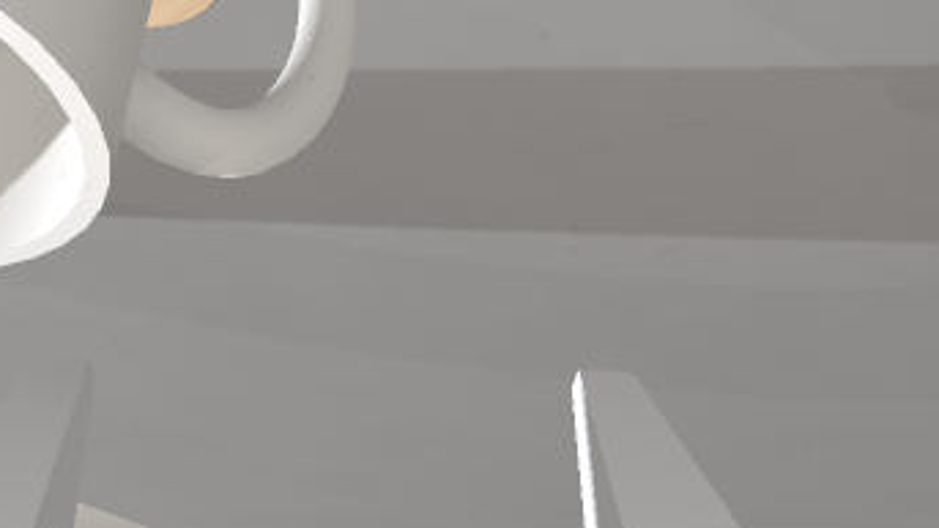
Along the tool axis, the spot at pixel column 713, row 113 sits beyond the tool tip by 0.135 meters.
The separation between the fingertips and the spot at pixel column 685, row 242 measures 0.237 meters.
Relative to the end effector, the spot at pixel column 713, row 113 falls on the right.
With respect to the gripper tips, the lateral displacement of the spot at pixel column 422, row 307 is 0.028 meters right.
